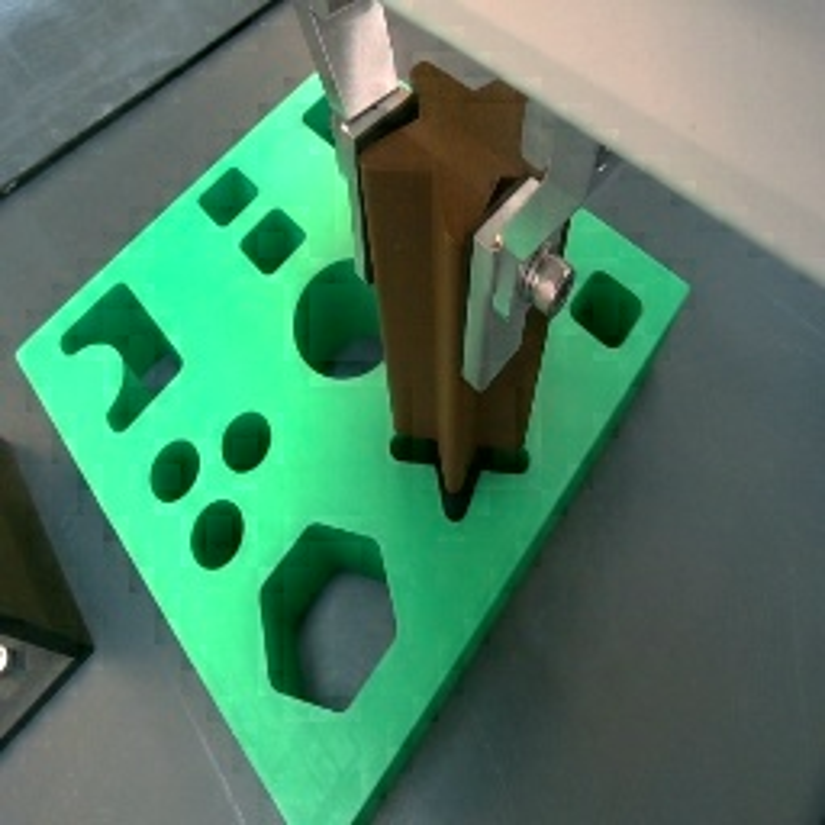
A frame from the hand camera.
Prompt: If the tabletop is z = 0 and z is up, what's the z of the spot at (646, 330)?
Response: 4.9 centimetres

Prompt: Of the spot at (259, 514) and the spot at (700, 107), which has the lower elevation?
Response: the spot at (259, 514)

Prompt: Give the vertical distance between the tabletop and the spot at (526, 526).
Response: 4.9 centimetres

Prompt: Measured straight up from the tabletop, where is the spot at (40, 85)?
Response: 2.7 centimetres

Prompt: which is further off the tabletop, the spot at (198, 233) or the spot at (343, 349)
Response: the spot at (198, 233)

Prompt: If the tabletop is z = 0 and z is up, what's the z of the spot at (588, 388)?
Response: 4.8 centimetres

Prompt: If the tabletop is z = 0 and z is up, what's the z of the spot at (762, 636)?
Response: 0.0 centimetres

